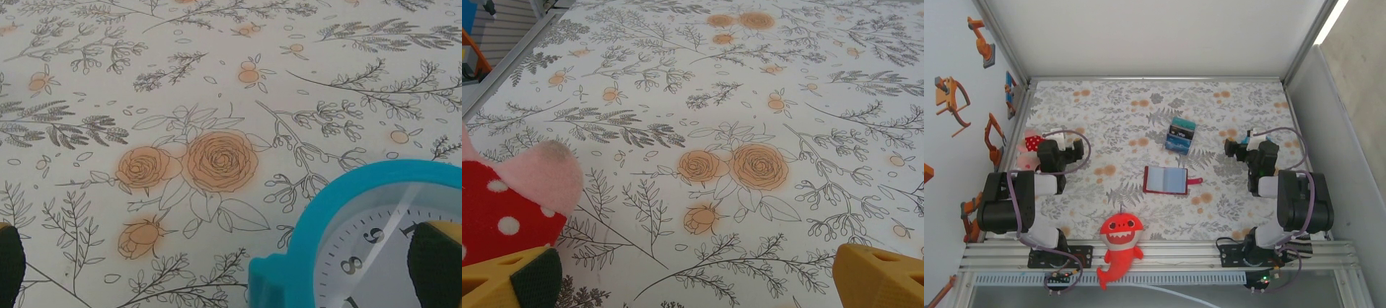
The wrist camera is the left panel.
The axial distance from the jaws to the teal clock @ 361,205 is 0.048 metres.
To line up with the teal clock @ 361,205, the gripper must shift right.
